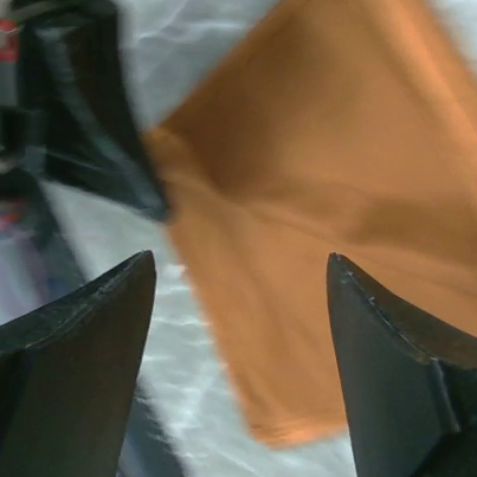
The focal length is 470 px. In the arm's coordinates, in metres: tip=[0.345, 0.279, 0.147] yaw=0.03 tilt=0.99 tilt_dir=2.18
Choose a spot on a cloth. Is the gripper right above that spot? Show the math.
Cloth: at (345, 135)
Where the gripper would land: (404, 222)
Gap right in the image ≈ -0.036 m
Gap up in the image ≈ 0.046 m
Image right, in the arm's axes = (cos(yaw), sin(yaw)) = (cos(0.03), sin(0.03)) = (1.000, 0.030)
Image up, in the arm's axes = (-sin(yaw), cos(yaw)) = (-0.030, 1.000)
Move = gap right × image right + gap up × image up = -0.036 × (1.000, 0.030) + 0.046 × (-0.030, 1.000) = (-0.037, 0.045) m
New position = tip + move = (0.345, 0.279) + (-0.037, 0.045) = (0.308, 0.324) m
Distance to move = √((-0.037)² + 0.045²) = 0.058 m
Lined up (within 0.02 m)? 0.058 ≥ 0.02, so no
